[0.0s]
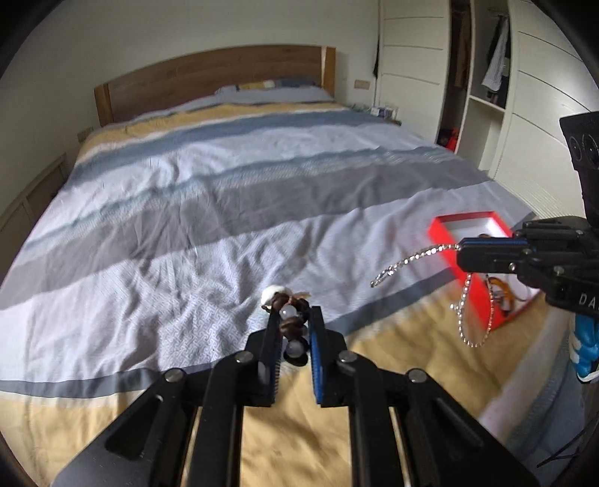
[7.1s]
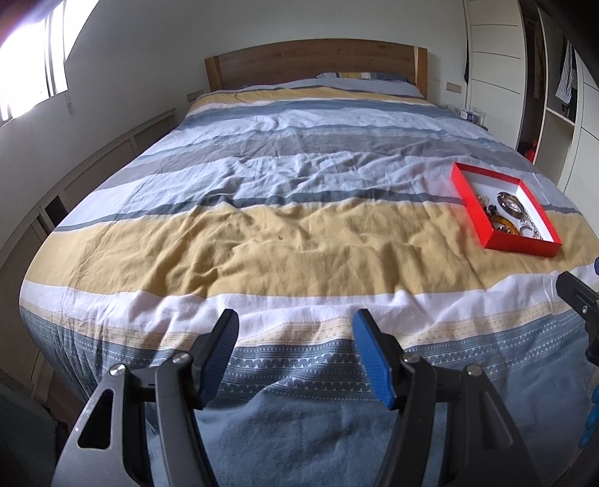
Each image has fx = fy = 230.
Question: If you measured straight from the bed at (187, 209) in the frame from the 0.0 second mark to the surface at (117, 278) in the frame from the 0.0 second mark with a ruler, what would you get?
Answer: The distance is about 18.5cm.

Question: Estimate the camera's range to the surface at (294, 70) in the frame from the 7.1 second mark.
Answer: Looks like 141.4cm.

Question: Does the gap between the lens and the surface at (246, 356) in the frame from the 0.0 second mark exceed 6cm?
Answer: Yes.

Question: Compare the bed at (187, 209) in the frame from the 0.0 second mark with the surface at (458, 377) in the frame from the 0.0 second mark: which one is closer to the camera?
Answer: The nearer one is the surface at (458, 377) in the frame from the 0.0 second mark.

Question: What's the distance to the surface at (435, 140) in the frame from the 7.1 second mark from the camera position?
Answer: Approximately 53.6cm.

